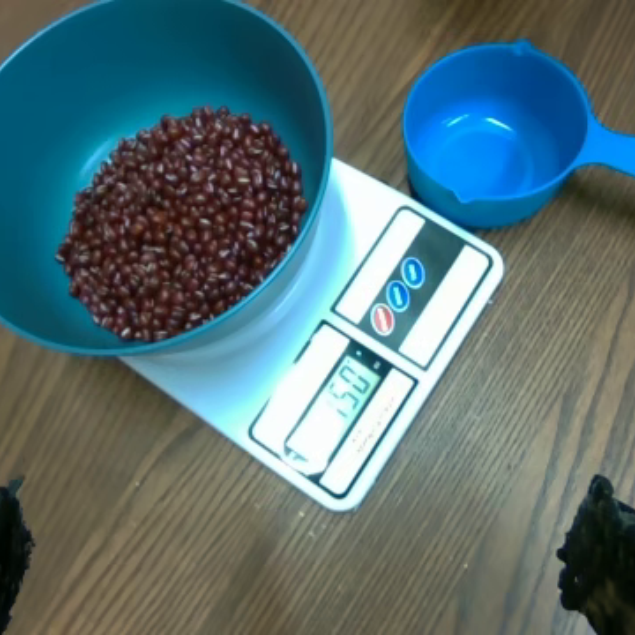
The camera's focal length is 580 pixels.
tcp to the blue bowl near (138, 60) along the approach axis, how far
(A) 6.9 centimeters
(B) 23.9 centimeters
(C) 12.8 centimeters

B

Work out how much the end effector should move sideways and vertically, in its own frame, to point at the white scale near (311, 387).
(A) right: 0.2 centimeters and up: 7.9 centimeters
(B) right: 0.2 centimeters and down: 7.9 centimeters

B

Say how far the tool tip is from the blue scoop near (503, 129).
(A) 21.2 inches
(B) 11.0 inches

B

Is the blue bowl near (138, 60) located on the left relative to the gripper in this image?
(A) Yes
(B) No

A

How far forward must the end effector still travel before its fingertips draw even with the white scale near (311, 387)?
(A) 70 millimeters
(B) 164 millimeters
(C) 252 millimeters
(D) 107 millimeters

B

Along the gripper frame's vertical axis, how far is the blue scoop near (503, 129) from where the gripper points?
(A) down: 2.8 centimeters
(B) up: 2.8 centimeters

B

